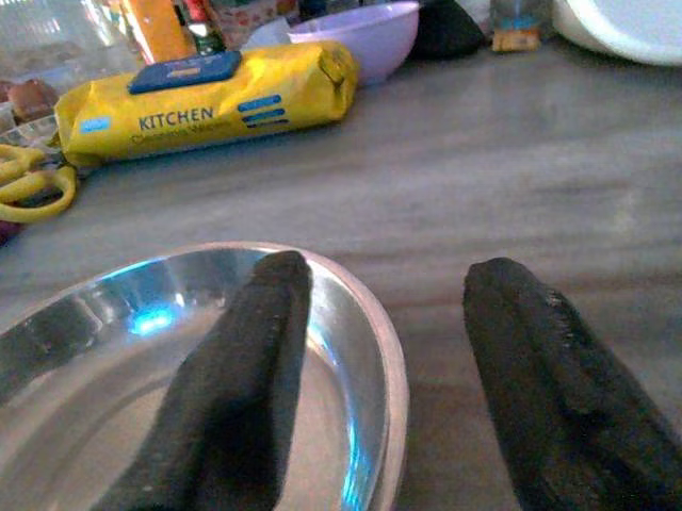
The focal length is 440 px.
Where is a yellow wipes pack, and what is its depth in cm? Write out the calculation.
Location: (209, 101)
Endpoints: (57, 127), (357, 73)
Size in the image = √((357 − 57)² + (127 − 73)²) = 305 px
True size ≈ 24.6 cm
Depth = focal length × true size / size in the image = 440 × 24.6 / 305 = 35.5 cm
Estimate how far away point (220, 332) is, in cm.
6.8
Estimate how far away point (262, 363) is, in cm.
6.2
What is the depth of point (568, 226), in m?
0.193
